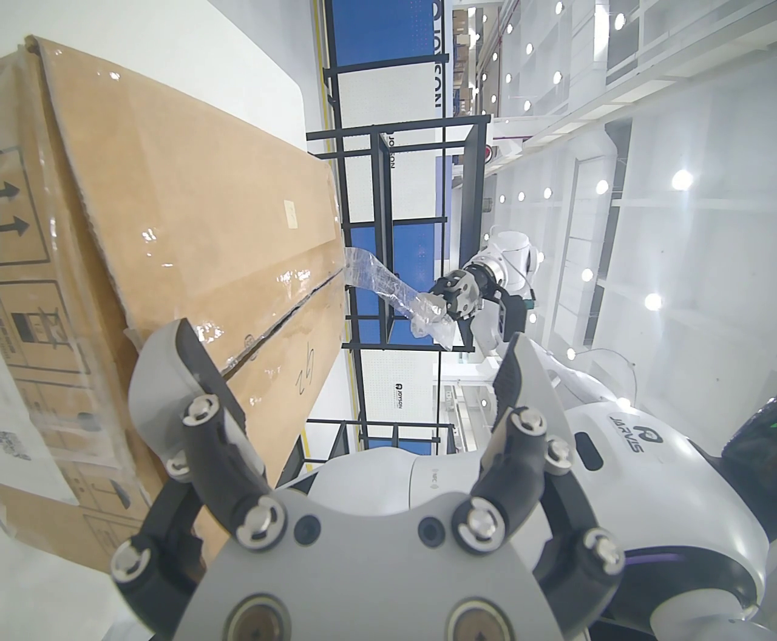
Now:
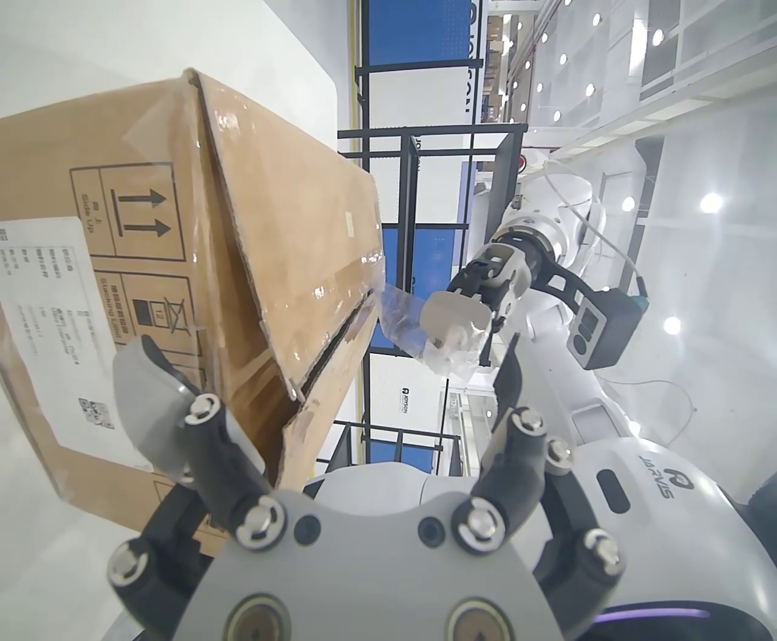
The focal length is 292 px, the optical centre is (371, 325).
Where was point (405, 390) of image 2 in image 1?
[398, 385]
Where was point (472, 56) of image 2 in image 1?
[438, 51]
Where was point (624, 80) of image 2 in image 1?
[590, 65]
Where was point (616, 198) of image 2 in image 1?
[590, 182]
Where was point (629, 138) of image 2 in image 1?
[598, 122]
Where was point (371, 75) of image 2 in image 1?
[340, 76]
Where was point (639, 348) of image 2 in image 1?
[622, 326]
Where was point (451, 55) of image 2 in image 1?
[417, 51]
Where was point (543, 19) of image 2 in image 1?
[507, 10]
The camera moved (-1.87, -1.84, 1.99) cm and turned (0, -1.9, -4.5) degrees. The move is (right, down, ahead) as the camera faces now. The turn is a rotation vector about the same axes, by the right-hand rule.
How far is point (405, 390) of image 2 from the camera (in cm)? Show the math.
Match in image 1: (398, 385)
Lens distortion: small
Without the rotation = (398, 385) rotated by (0, 1.9, 4.5) degrees = (403, 388)
Shift in x = 403 − 405 = -2 px, too small to triangulate
Depth by eye ≈ 364.7 cm
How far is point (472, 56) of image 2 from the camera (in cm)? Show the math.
Match in image 1: (438, 51)
Lens distortion: too large to triangulate
Depth by eye ≈ 236.1 cm
